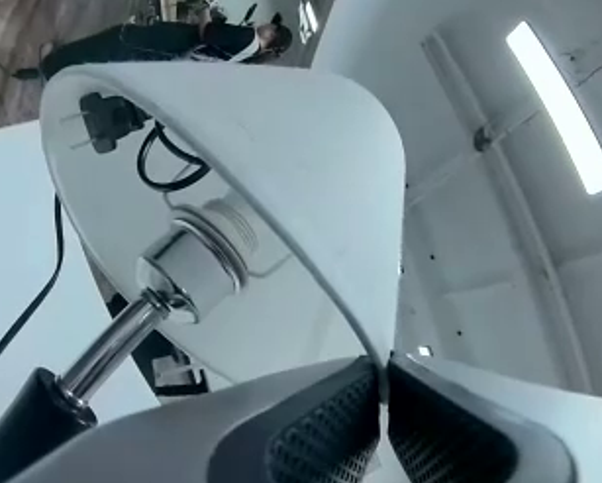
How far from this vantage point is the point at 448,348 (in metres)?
3.55

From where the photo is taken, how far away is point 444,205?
10.463ft

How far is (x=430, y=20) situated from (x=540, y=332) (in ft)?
11.22

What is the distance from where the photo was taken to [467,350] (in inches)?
129.65

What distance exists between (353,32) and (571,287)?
10.846ft

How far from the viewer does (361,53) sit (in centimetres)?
285.2

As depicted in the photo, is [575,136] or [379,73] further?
[379,73]

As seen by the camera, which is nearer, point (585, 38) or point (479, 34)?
point (585, 38)

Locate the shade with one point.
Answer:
(295, 154)

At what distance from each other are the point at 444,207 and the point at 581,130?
2.10m

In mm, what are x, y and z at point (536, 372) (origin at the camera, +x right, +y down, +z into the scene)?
(2361, 1475, 2388)

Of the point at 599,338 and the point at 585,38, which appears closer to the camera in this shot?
the point at 585,38

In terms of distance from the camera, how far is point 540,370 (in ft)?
7.67

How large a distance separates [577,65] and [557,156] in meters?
0.81

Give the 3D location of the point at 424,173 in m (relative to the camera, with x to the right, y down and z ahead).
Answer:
(1.529, -0.845, 3.416)

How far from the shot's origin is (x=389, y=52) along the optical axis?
286.6 centimetres

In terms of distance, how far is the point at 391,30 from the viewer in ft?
8.41

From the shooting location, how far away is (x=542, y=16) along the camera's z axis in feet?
5.16
